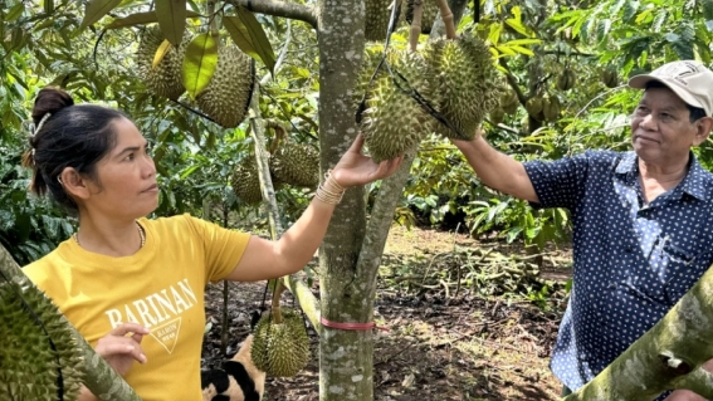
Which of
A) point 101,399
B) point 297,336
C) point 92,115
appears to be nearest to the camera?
point 101,399

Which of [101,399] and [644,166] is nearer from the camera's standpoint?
[101,399]

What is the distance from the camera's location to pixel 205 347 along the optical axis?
161 inches

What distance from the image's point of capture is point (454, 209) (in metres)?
5.56

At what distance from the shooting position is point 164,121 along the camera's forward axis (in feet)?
9.36

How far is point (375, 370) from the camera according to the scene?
12.7 feet

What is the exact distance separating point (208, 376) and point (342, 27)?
1.67 metres

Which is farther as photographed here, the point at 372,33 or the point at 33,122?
the point at 372,33

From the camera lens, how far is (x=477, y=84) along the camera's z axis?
4.32 ft

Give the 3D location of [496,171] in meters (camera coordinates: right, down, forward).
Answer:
(0.41, -0.09, 1.90)

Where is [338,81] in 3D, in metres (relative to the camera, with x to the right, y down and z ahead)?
(-0.05, -0.30, 1.62)

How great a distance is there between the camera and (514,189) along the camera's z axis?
1.94 meters

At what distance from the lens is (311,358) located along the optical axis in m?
4.17

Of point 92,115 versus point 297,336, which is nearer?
point 92,115

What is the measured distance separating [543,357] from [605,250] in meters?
2.63

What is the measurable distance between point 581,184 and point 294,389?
234 centimetres

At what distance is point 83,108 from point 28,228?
6.34 ft

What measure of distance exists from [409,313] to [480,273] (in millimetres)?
740

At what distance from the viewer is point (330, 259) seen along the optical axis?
172 centimetres

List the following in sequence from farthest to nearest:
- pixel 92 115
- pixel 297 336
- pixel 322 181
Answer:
pixel 297 336 → pixel 322 181 → pixel 92 115

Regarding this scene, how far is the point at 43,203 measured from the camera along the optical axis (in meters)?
3.11

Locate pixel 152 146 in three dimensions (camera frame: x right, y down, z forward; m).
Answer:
(-1.01, -0.27, 3.13)

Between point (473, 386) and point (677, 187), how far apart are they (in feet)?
7.62
